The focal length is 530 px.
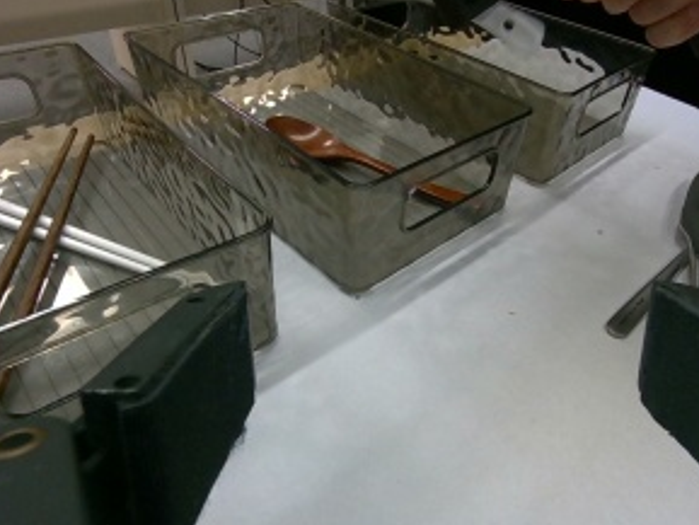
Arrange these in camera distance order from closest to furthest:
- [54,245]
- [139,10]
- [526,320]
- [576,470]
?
[576,470] → [526,320] → [54,245] → [139,10]

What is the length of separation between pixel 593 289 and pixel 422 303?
11.1 centimetres

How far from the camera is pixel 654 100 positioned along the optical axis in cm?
52.5

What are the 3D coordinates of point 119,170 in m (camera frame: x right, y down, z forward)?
(-0.162, -0.065, 0.394)

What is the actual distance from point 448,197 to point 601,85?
0.14 meters

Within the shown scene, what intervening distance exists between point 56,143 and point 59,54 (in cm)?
6.4

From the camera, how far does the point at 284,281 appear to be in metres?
0.32

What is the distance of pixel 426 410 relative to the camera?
0.823 feet

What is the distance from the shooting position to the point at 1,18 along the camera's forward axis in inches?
50.48

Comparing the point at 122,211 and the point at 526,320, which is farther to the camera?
the point at 122,211

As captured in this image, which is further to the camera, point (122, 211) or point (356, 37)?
point (356, 37)

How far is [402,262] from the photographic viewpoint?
319 millimetres

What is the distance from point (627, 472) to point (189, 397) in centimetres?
22.5

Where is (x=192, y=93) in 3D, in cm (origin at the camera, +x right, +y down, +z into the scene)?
(-10.0, -10.9, 35.2)

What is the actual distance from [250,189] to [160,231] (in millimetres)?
61

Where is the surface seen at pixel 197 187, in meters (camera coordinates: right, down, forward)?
(-0.082, -0.040, 0.296)

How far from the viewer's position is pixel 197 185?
0.969 feet

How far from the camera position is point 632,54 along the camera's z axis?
1.420 ft

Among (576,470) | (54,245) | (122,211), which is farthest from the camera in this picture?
(122,211)

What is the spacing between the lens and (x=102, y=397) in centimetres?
6.6

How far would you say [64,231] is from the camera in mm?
332

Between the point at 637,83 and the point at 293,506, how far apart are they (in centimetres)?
42.5

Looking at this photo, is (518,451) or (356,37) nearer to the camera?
(518,451)
